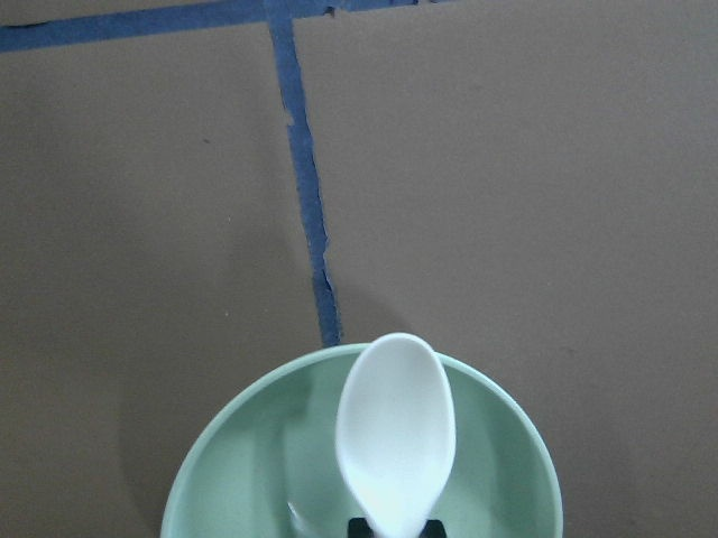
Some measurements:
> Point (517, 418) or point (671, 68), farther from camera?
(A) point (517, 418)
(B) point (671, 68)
B
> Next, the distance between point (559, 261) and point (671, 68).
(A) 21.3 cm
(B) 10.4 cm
B
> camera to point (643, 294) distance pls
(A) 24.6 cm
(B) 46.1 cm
A
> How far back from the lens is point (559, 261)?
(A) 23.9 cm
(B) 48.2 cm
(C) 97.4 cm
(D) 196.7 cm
A
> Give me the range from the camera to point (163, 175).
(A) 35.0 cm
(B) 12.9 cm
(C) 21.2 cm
C
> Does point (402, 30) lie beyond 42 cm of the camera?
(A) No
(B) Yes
A
